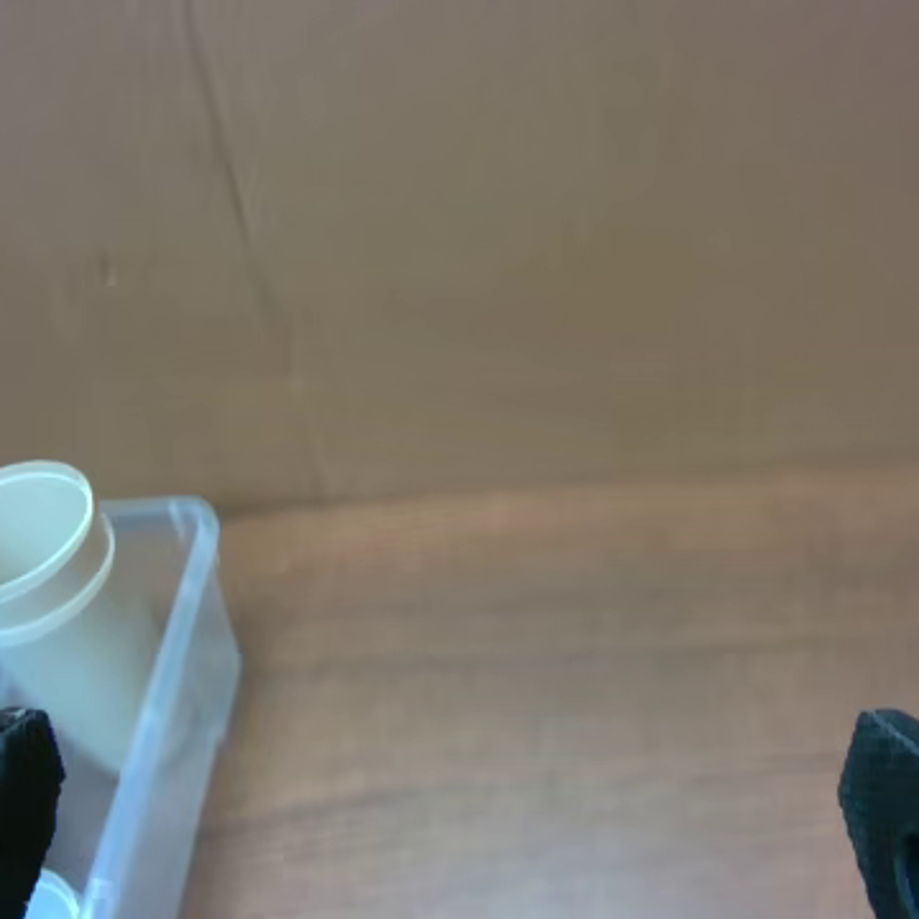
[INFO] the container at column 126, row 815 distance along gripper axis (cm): 20.0
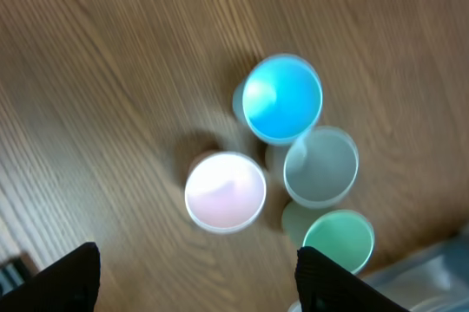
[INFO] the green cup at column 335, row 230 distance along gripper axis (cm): 19.6
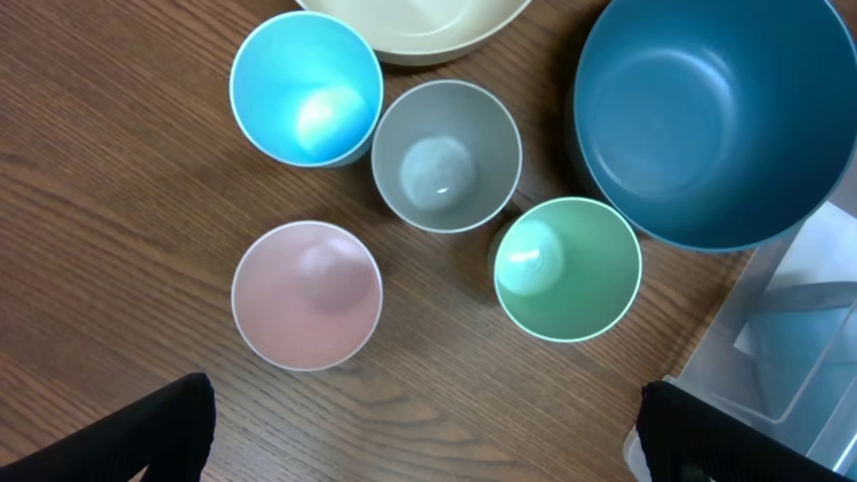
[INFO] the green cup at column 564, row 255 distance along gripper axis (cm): 20.0
